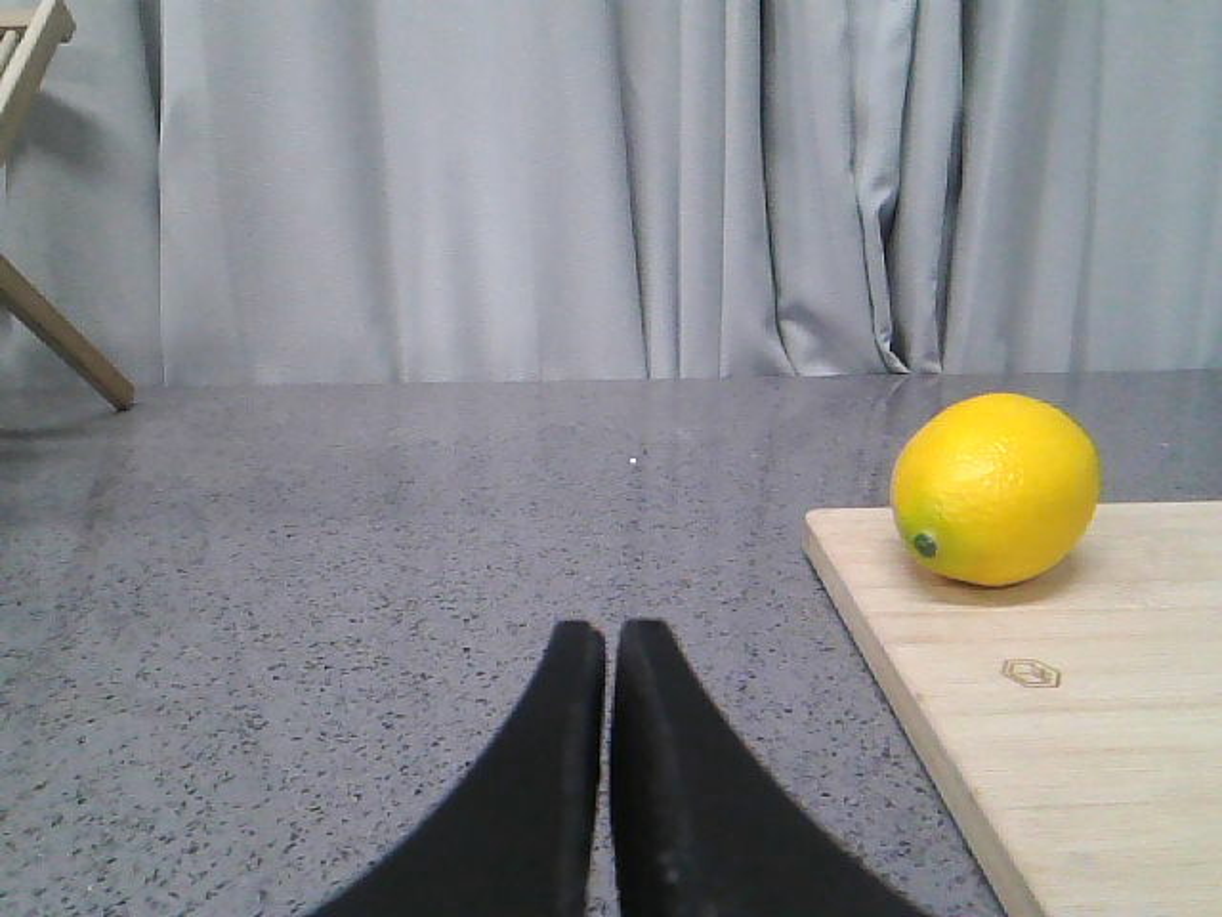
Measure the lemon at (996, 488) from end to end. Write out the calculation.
Physical span ≈ 7.2 cm
Opposite edges: (996, 394), (996, 585)
Span in the image = 585 − 394 = 191 px
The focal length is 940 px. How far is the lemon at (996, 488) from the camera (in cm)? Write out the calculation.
Distance = focal length × physical span ÷ span in the image = 940 × 7.2 ÷ 191 = 35.4 cm
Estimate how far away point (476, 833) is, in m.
0.070
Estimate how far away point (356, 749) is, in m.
0.295
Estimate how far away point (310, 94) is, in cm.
68.1
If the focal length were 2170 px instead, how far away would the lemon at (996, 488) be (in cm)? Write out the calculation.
Distance = focal length × physical span ÷ span in the image = 2170 × 7.2 ÷ 191 = 81.8 cm
